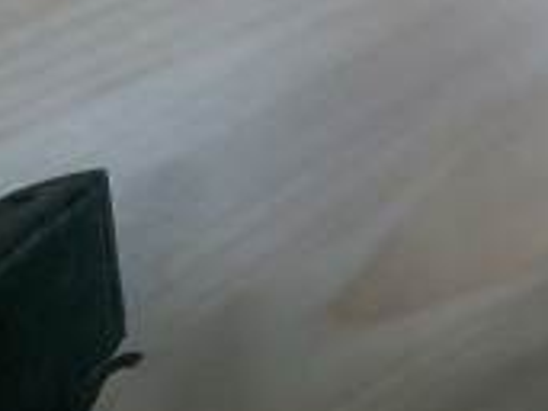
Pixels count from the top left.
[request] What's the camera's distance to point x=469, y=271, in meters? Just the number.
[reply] 0.120
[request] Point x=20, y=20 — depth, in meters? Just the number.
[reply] 0.145
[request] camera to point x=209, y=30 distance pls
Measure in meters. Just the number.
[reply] 0.139
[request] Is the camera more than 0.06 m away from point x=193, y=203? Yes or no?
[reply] Yes.
